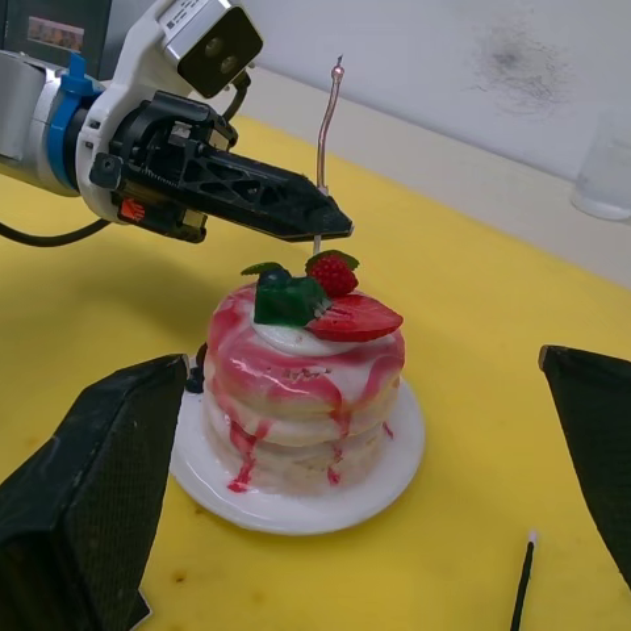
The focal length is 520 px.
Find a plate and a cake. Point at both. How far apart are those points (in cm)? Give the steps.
Plate: at (199, 472), depth ≈ 20.7 cm
Cake: at (304, 360), depth ≈ 18.1 cm
Gap in the image plane ≈ 6.4 cm
Depth gap = 20.7 − 18.1 = 2.6 cm
Total distance = √(gap in the image plane² + depth gap²) = √(6.4² + 2.6²) = 6.9 cm
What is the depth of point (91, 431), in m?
0.067
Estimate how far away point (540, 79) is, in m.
0.612
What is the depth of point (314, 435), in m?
0.185
